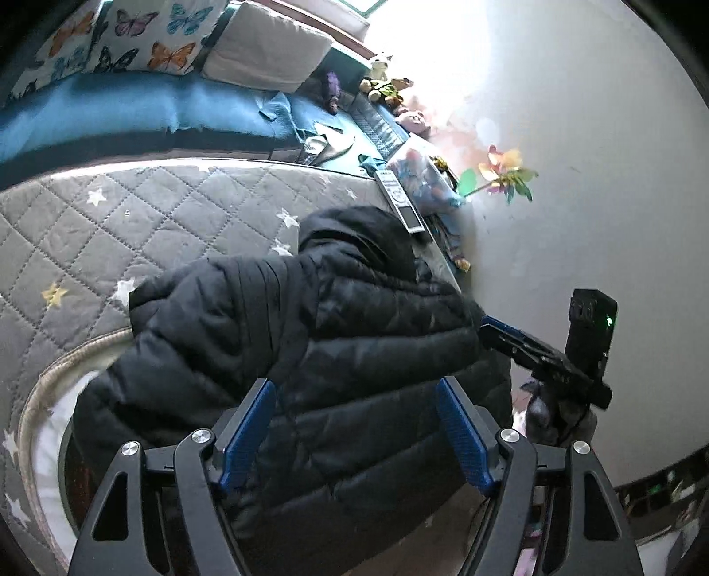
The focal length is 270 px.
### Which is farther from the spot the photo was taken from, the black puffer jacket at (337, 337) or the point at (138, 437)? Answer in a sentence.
The black puffer jacket at (337, 337), it's more distant.

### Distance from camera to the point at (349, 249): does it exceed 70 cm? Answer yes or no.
No.

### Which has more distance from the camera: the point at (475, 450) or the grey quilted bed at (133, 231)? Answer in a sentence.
That would be the grey quilted bed at (133, 231).

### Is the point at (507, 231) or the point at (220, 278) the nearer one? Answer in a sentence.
The point at (220, 278) is nearer.

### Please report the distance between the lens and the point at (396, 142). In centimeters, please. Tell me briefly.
Close to 159.2 cm.

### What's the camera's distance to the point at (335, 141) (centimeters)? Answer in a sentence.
The camera is 135.1 cm from the point at (335, 141).

